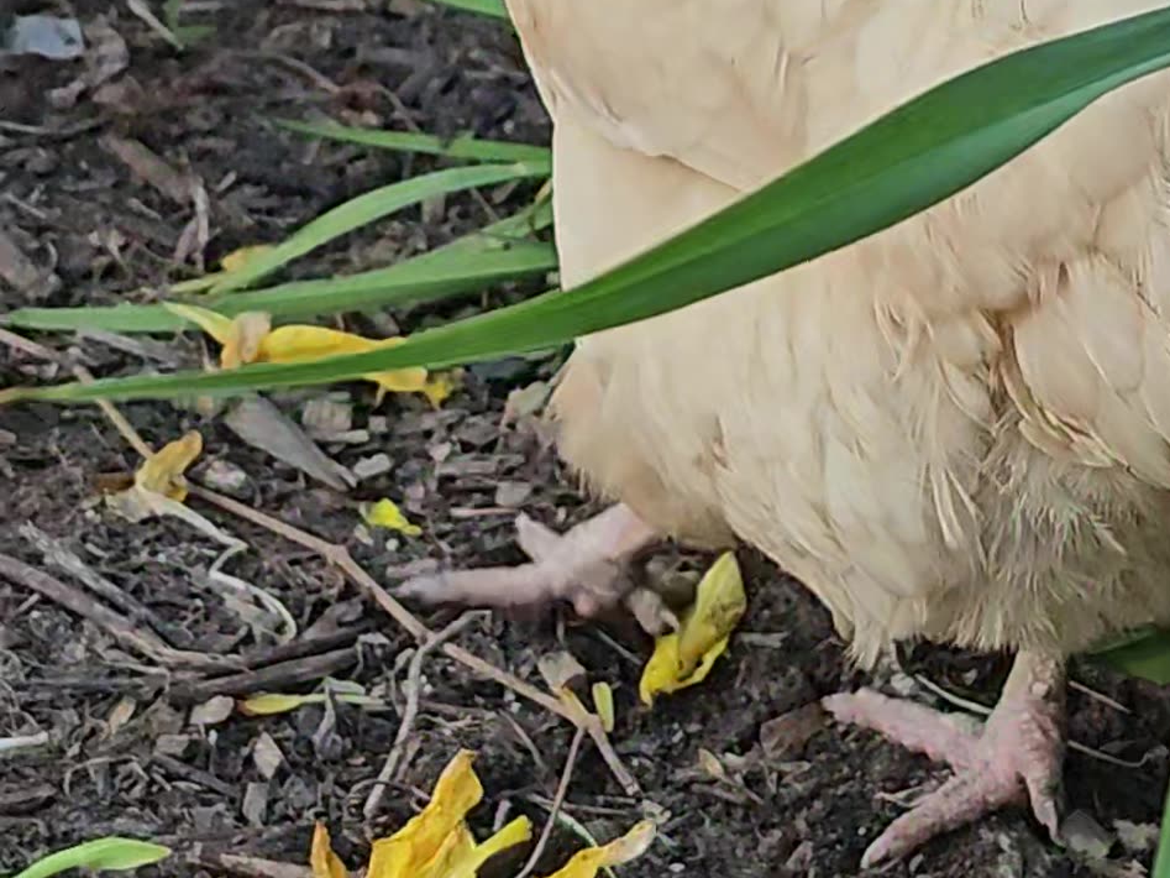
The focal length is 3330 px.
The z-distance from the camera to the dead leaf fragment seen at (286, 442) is 100.2 centimeters.
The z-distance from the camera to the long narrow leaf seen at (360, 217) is 102.5 centimeters.
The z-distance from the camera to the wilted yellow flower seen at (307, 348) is 100.0 centimeters.
